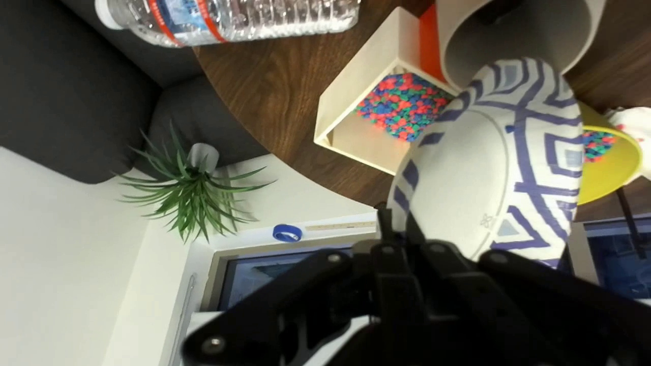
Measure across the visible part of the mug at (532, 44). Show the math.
True span ≈ 8.4 cm
Endpoints: (440, 44), (591, 44)
Apparent span = 591 - 440 = 151 px
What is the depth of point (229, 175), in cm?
125.0
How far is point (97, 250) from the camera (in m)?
1.147
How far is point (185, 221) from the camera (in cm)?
109.8
